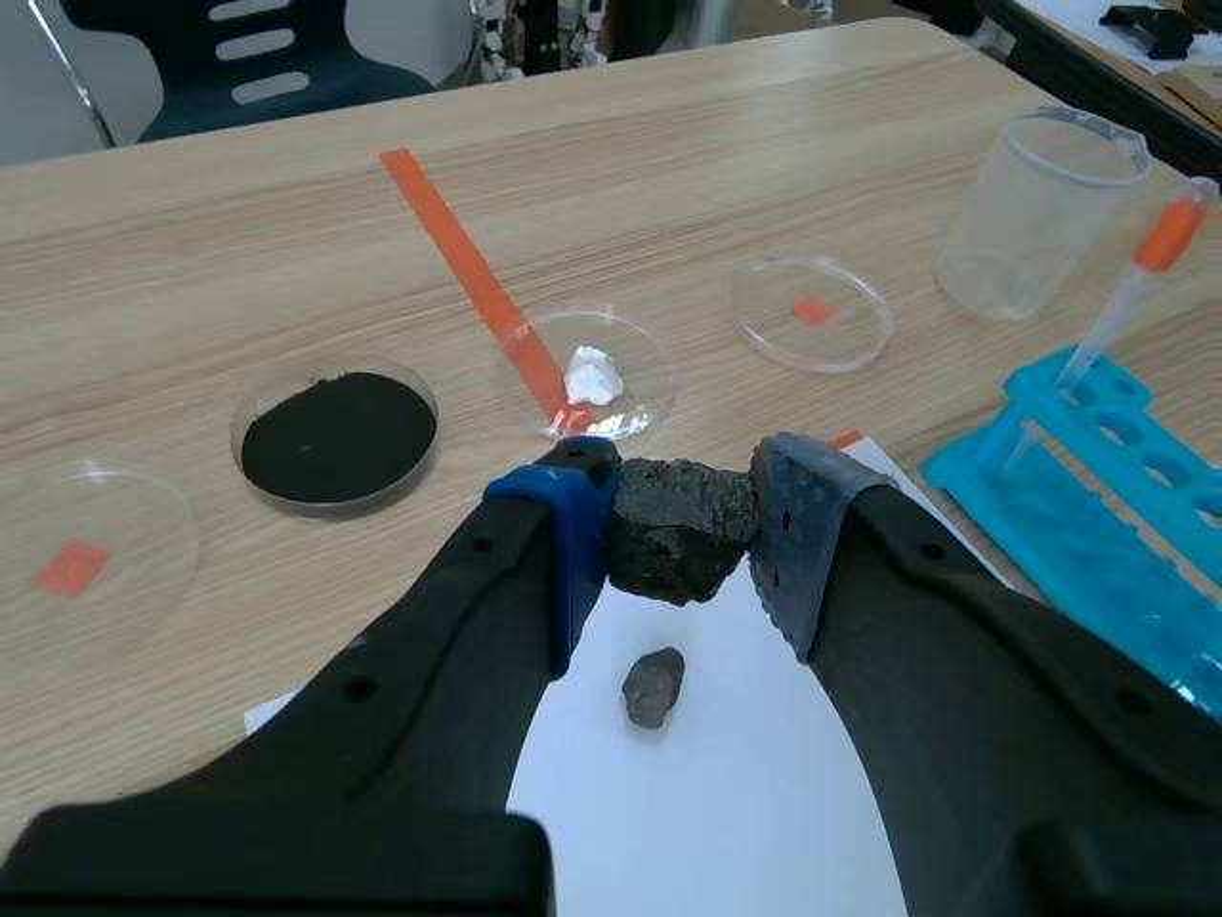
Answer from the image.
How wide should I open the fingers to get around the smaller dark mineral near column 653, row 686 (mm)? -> It's about 19 mm across.
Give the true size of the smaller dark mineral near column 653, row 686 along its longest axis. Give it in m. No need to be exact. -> It's 0.03 m long.
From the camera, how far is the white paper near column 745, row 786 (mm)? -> I'd say 262 mm.
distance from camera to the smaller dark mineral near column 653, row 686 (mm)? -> Approximately 262 mm.
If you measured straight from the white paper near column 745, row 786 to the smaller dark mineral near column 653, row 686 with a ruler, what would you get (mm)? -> Looks like 48 mm.
